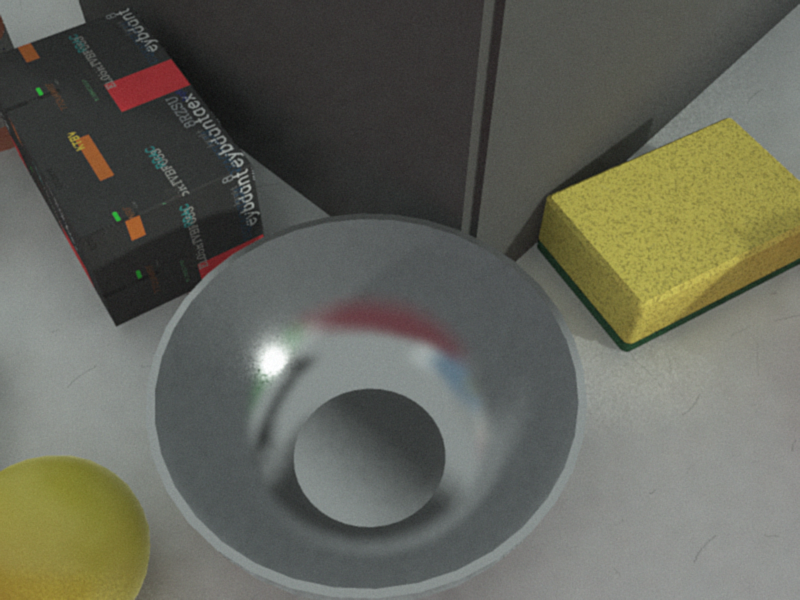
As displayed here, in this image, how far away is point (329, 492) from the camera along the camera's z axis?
37.3 cm

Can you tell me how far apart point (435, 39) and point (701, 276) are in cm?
16.0

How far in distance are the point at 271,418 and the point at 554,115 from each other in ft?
0.558

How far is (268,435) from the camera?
1.262 feet

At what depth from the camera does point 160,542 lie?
0.365m

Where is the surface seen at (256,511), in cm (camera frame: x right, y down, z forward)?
(-5.5, 8.1, 35.7)

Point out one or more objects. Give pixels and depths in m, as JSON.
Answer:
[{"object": "bowl", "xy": [366, 407], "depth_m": 0.396}]

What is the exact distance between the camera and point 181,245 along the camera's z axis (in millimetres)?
408

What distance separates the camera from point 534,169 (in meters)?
0.397

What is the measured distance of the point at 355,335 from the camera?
40.4 cm

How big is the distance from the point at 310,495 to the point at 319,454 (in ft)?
0.060

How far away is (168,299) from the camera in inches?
16.89

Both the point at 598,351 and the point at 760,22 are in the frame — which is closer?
the point at 598,351

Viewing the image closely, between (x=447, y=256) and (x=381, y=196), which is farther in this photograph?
(x=381, y=196)

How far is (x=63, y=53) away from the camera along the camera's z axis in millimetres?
436

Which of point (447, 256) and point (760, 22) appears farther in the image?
point (760, 22)

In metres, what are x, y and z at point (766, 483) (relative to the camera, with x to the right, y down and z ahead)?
(0.150, 0.075, 0.382)

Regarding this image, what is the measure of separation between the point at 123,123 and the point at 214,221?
0.193ft
